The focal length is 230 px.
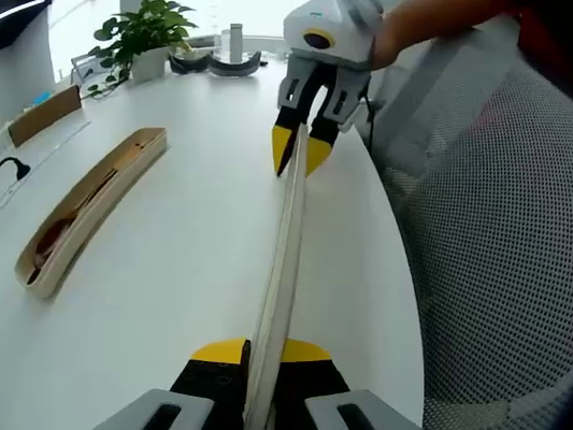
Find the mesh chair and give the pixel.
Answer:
[503, 254]

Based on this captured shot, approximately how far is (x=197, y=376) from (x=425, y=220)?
233mm

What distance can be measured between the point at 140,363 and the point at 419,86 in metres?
0.419

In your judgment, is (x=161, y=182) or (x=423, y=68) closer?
(x=161, y=182)

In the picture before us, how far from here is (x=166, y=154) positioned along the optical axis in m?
0.245

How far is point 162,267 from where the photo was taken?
0.461 ft

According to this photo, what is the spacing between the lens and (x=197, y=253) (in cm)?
15.4

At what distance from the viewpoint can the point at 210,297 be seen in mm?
132

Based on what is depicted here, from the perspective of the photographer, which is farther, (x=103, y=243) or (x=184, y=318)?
(x=103, y=243)

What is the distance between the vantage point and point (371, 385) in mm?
101

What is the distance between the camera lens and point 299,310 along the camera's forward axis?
13.4 cm

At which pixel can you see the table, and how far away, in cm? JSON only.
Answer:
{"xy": [181, 254], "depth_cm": 15.1}

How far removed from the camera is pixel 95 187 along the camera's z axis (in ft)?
0.549

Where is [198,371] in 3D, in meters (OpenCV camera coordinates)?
(-0.031, 0.057, 0.064)

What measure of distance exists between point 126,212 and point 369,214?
228 millimetres

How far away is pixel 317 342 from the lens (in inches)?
4.71

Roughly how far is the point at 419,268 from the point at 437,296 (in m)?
0.036

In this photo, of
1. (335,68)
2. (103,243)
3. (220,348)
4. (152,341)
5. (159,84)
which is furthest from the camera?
(159,84)

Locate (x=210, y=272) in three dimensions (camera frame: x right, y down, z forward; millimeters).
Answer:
(-51, 38, 144)

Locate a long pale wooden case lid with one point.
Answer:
[284, 264]
